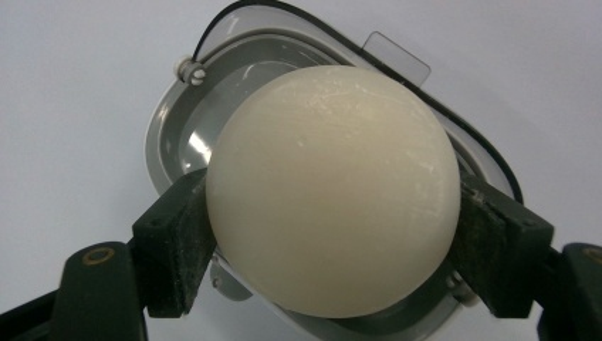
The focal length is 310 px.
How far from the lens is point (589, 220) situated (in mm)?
134

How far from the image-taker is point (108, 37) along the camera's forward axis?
7.10 inches

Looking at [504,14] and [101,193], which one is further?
[101,193]

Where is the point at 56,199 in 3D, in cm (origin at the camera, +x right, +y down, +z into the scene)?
(-14.4, 1.7, 18.0)

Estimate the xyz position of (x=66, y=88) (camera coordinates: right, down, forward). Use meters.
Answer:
(-0.140, -0.049, 0.183)

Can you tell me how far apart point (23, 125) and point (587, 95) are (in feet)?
0.988

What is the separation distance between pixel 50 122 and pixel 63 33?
0.181ft

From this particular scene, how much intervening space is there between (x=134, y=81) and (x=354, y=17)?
0.127 metres

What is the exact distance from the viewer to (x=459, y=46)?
0.147 meters

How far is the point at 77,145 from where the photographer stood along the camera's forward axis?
0.589 feet

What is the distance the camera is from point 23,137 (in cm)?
18.6

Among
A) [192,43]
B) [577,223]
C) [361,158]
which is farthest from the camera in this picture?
[192,43]

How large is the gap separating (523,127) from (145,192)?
193 mm

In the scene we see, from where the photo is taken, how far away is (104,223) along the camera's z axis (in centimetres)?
17.4

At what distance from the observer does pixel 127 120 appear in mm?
175

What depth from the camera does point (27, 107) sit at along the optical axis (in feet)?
0.613

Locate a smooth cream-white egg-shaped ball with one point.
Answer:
(331, 192)

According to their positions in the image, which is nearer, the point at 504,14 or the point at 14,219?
the point at 504,14

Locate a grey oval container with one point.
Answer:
[176, 134]
